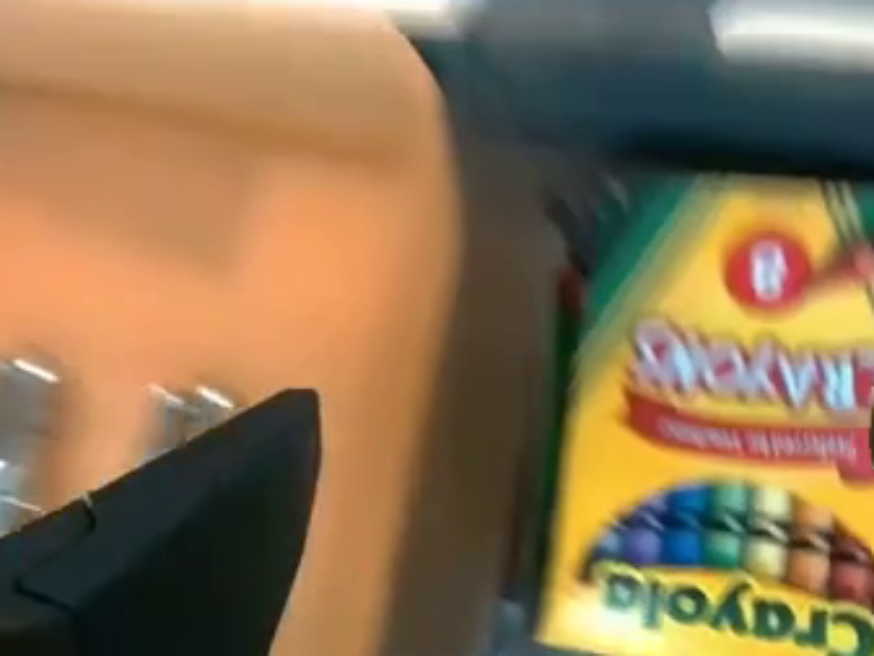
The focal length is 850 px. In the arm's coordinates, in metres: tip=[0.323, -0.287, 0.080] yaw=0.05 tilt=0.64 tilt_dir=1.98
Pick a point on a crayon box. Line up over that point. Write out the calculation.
Crayon box: pixel (763, 462)
Going straight down, the gripper lands at: (671, 455)
Error right in the image: about 0.018 m
Error up in the image: about -0.001 m
Image right, in the arm's axes = (cos(yaw), sin(yaw)) = (cos(0.05), sin(0.05)) = (0.999, 0.050)
Image up, in the arm's axes = (-sin(yaw), cos(yaw)) = (-0.050, 0.999)
Move = error right * image right + error up * image up = 0.018 * (0.999, 0.050) + (-0.001) * (-0.050, 0.999) = (0.018, 0.000) m
Target = tip + move = (0.323, -0.287) + (0.018, 0.000) = (0.341, -0.287) m
Length of the move = sqrt(0.018^2 + 0.000^2) = 0.018 m
Lined up before moving (within 0.02 m)? 0.018 < 0.02, so yes
